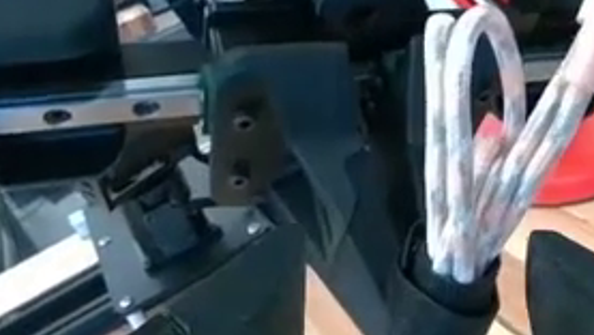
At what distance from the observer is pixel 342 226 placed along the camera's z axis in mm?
148

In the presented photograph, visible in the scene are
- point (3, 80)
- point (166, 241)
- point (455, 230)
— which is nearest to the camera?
point (455, 230)

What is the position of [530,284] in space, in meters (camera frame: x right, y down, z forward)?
(0.034, 0.017, 0.100)

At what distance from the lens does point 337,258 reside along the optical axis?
154mm

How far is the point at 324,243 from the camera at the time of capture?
159 millimetres

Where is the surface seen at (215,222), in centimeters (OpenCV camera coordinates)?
(-6.4, 4.4, 56.8)

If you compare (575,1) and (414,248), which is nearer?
(414,248)

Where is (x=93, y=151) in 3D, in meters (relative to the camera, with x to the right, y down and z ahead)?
(-0.052, -0.004, 0.183)

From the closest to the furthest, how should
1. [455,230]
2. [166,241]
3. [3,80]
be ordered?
[455,230], [3,80], [166,241]

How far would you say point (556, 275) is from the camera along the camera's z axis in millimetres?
89

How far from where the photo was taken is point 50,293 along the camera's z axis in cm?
59.4

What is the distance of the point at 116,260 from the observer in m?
0.580

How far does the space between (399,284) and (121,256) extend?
1.560ft

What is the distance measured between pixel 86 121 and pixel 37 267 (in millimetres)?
528

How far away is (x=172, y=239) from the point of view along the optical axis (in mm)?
543

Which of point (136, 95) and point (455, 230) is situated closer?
point (455, 230)

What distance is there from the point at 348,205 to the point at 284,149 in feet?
0.092

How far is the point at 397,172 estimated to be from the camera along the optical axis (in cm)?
15.8

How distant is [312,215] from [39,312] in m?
0.464

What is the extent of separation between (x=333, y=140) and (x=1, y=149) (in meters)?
0.080

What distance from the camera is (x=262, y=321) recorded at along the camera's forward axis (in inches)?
2.98
